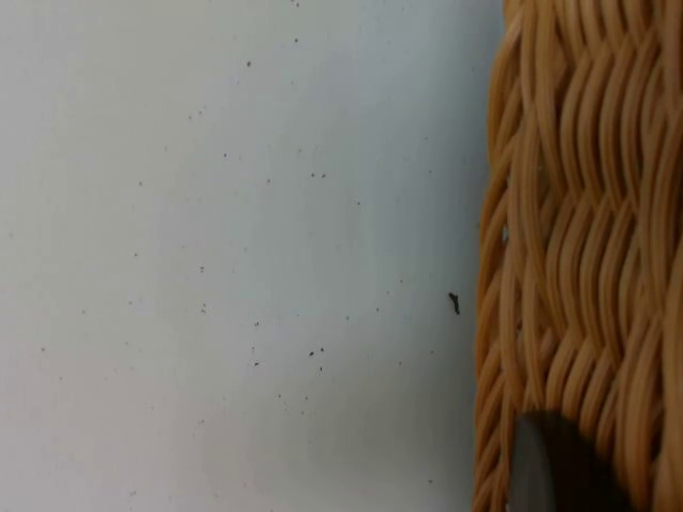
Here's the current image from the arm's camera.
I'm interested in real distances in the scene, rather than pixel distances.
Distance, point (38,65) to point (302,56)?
7.2 cm

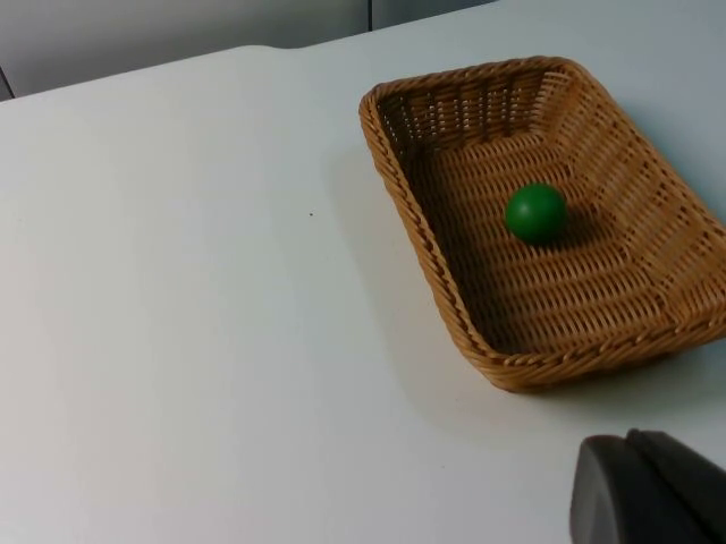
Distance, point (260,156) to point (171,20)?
23.8 cm

